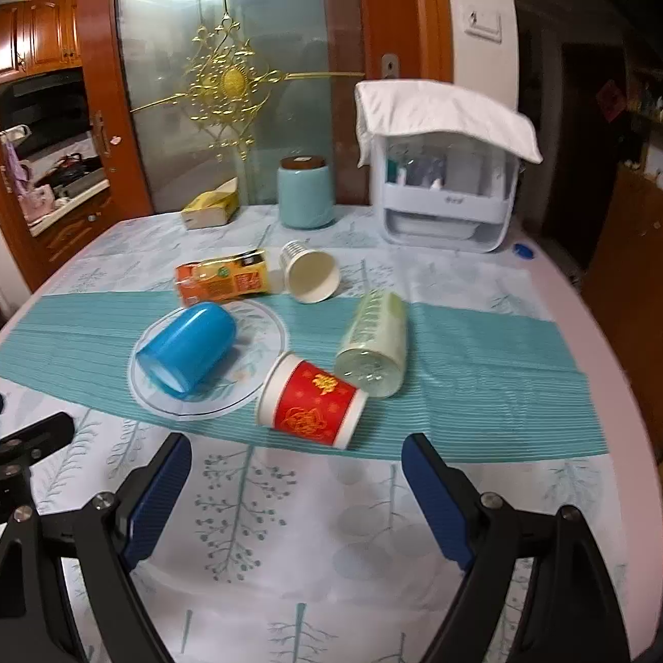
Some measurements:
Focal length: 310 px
Question: If rows were numbered upward starting from the bottom edge, which of the red paper cup at pixel x=313, y=406 or the checked paper cup at pixel x=308, y=273 would be in a lower-numbered row?
Answer: the red paper cup

Question: Judging sizes from this photo as if everything were the same distance away, would you underestimate or overestimate the size of the checked paper cup at pixel x=308, y=273 relative to the red paper cup at pixel x=313, y=406?
Answer: underestimate

